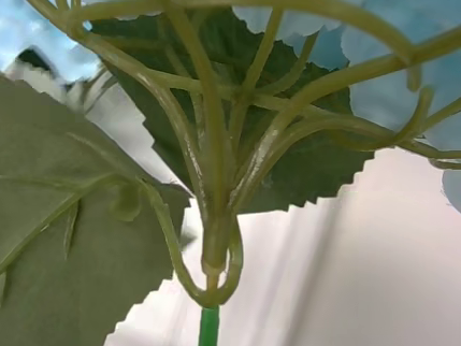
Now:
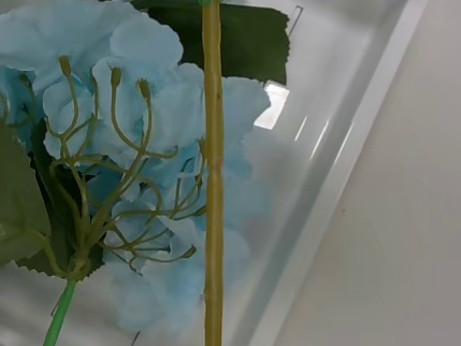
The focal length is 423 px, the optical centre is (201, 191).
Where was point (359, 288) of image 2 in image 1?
[361, 296]
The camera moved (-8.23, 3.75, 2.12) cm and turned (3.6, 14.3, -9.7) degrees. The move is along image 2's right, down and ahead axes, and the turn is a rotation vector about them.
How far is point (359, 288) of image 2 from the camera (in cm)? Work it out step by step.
In image 1: (361, 296)
Lens distortion: small
Without the rotation = (361, 296) rotated by (-3.6, -14.3, 9.7) degrees = (230, 334)
Parallax in x = 230 - 359 = -129 px
Pixels from centre = 230 - 201 = 29 px
Depth = (focal length * move right - pixels from centre * move ahead) / parallax = (423 * (-8.23) - 29 * 2.12) / (-129) = (-3481.29 - 61.48) / (-129) = -3542.77 / (-129) = 27.5 cm
